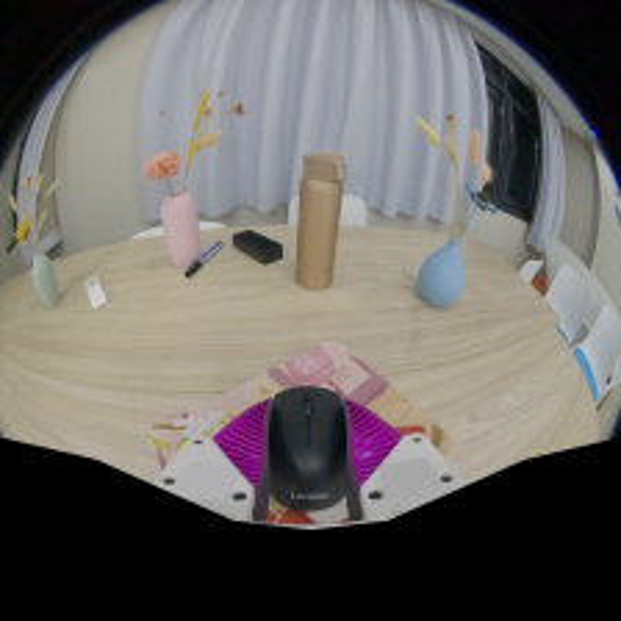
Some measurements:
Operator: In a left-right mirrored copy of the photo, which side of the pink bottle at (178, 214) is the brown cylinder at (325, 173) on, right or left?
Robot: left
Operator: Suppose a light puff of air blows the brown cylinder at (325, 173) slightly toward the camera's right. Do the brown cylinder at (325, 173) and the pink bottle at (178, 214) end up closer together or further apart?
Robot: further apart
